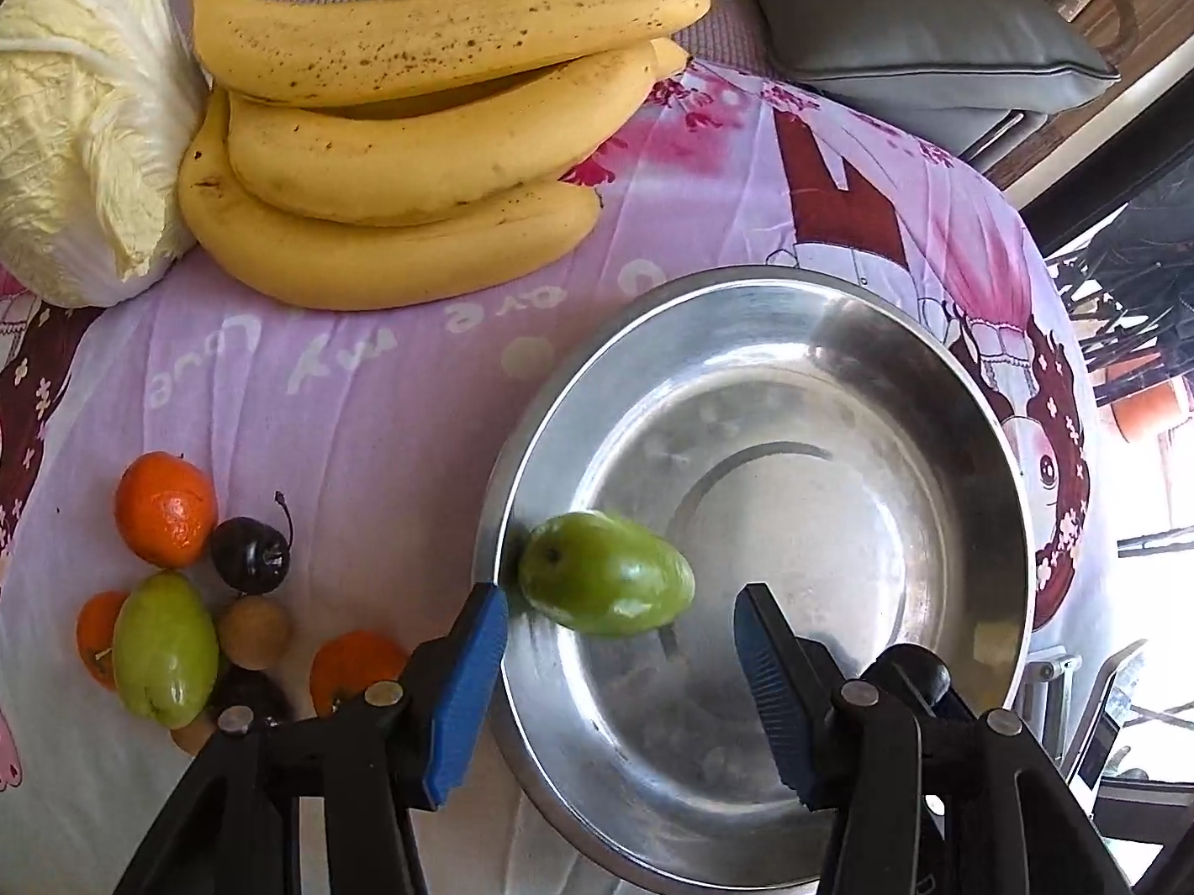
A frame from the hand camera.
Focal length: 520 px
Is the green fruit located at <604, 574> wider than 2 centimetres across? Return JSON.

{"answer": true}

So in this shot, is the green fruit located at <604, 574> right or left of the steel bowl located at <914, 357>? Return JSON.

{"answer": "left"}

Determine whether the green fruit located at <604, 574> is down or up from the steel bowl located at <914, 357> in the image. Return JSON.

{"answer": "down"}

